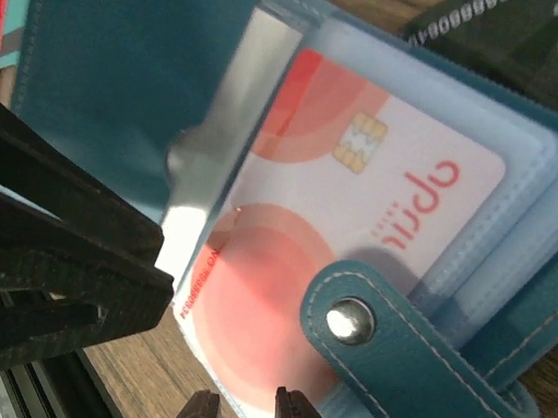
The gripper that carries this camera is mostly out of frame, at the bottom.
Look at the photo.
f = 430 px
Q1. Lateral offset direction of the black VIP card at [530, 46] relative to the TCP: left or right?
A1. Right

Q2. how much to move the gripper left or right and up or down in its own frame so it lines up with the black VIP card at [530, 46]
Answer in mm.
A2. Right: 53 mm / up: 75 mm

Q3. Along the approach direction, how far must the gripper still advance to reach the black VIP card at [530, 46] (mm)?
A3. 18 mm

